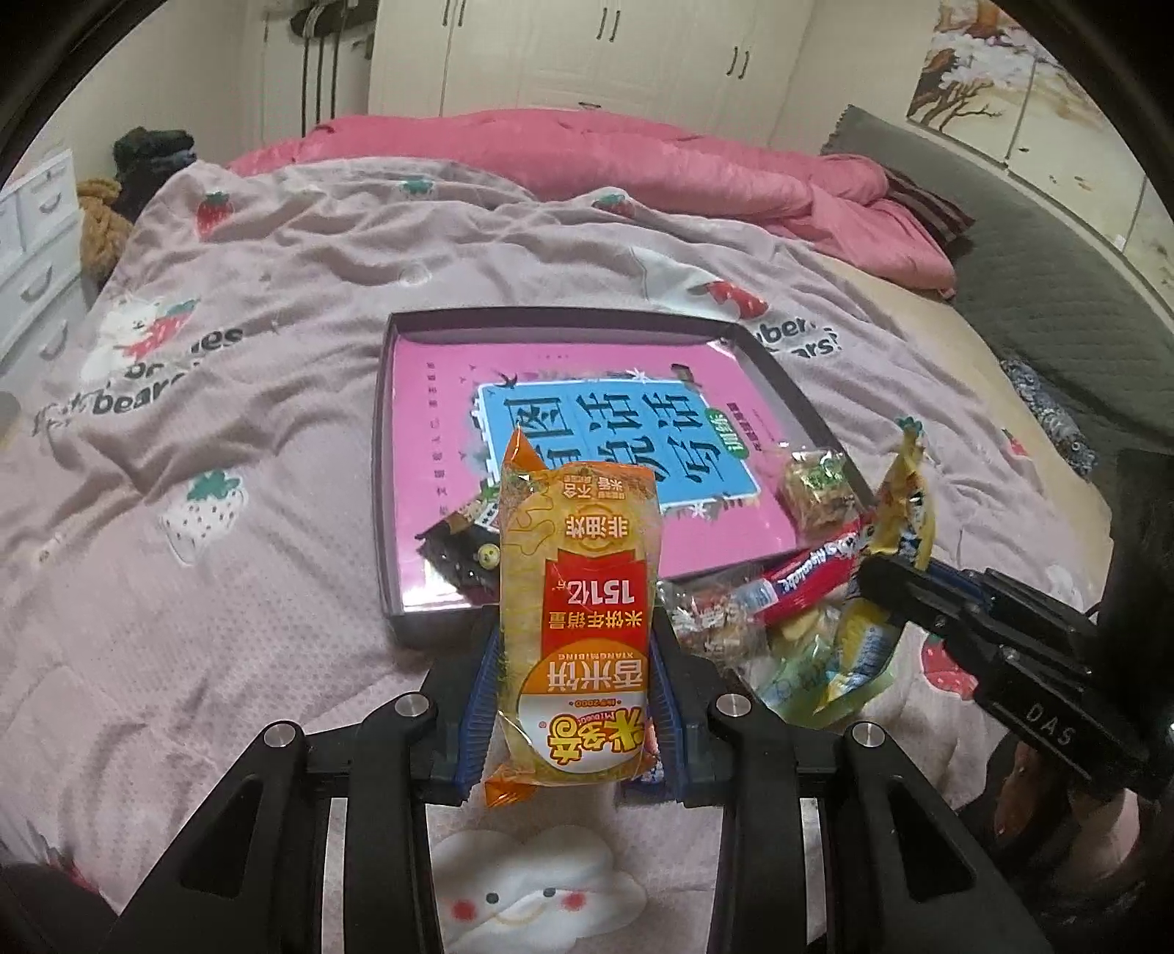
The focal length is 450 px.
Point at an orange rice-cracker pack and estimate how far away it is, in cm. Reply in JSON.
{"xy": [580, 528], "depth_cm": 10.3}
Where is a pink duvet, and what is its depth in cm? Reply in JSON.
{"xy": [825, 200], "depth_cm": 81.1}
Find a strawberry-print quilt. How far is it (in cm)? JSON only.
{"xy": [258, 310], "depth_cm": 27.4}
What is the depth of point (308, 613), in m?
0.17
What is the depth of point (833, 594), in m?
0.22
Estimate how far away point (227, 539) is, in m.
0.18
